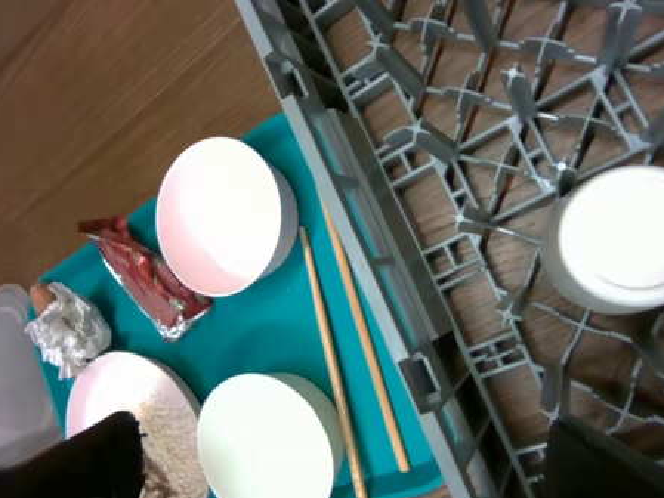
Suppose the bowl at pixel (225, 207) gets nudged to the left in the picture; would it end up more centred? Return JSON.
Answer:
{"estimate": "no"}
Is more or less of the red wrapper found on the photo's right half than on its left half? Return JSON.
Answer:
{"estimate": "less"}
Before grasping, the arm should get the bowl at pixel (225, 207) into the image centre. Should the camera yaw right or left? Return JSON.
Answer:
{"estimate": "left"}
